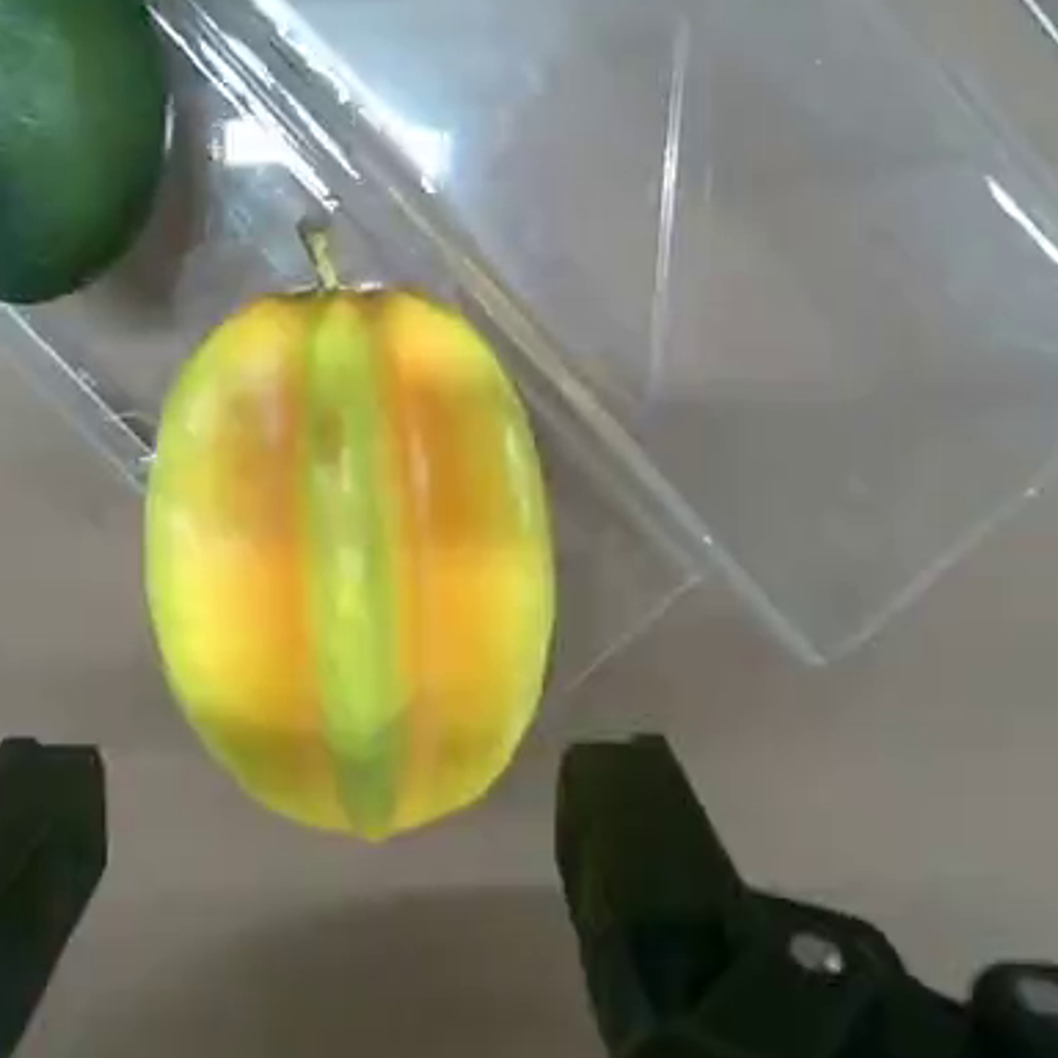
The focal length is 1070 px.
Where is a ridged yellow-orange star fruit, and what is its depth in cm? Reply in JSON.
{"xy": [348, 557], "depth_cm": 17.0}
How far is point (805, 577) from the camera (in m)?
0.269
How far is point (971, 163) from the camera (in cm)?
25.5
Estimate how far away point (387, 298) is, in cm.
18.7
